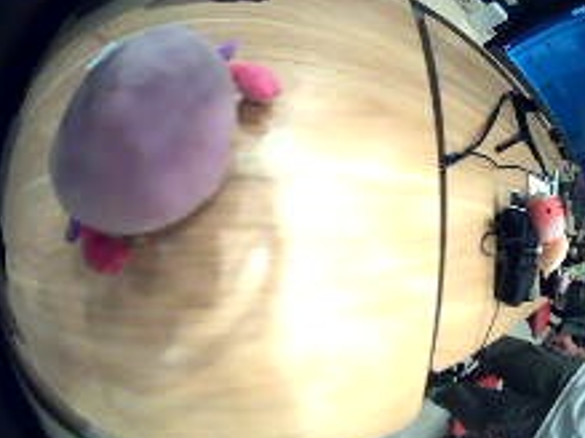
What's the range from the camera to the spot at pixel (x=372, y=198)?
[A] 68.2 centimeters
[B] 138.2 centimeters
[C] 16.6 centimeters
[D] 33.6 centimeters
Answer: [C] 16.6 centimeters
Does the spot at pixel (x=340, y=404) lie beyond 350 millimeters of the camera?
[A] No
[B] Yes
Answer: [A] No
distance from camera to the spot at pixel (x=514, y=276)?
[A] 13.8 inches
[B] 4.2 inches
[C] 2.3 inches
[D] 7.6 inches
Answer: [D] 7.6 inches
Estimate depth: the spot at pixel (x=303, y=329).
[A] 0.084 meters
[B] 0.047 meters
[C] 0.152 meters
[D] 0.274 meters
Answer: [C] 0.152 meters
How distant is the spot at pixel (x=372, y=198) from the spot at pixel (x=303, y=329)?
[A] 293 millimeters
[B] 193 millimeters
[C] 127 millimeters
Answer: [C] 127 millimeters
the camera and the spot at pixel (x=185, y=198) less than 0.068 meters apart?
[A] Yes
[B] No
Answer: [B] No
